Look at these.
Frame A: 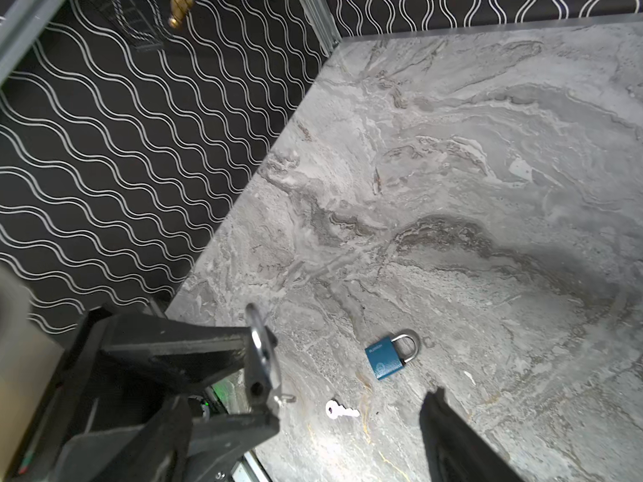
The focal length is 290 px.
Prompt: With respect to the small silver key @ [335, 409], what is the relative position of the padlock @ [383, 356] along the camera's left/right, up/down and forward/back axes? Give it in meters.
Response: right: 0.057, up: 0.068, back: 0.016

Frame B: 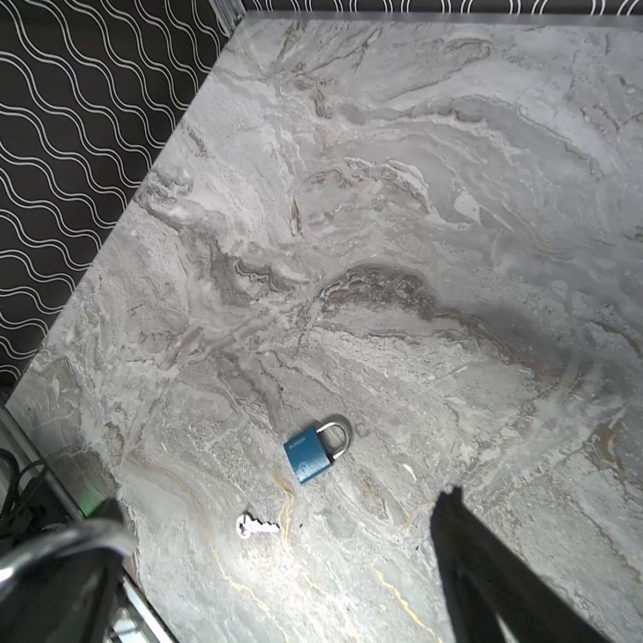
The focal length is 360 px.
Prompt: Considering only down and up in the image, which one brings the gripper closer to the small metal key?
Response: down

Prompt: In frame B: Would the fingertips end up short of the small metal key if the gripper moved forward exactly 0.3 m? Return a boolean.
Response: False

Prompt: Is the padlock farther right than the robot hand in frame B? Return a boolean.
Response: True

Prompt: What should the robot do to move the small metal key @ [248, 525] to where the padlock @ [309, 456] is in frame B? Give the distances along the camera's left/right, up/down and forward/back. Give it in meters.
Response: right: 0.057, up: 0.066, back: 0.012

